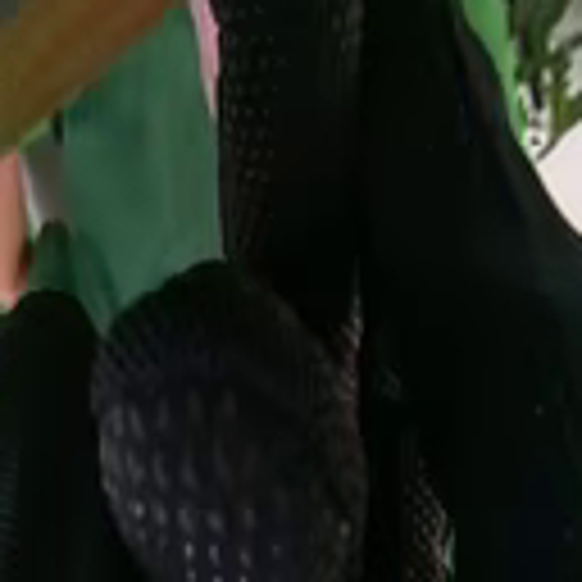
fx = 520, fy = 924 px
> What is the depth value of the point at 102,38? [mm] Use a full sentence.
The estimated depth of the point at 102,38 from the camera is 277 mm.
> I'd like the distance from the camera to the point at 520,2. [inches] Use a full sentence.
The distance between the lens and the point at 520,2 is 99.7 in.
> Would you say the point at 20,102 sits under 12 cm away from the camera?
no
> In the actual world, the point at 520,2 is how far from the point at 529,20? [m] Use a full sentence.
The direct distance between the point at 520,2 and the point at 529,20 works out to 0.066 m.
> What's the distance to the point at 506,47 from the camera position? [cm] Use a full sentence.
The point at 506,47 lies at roughly 147.7 cm from the camera.
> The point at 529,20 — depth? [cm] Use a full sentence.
Seen from the camera, the point at 529,20 lies at a depth of 254.7 cm.
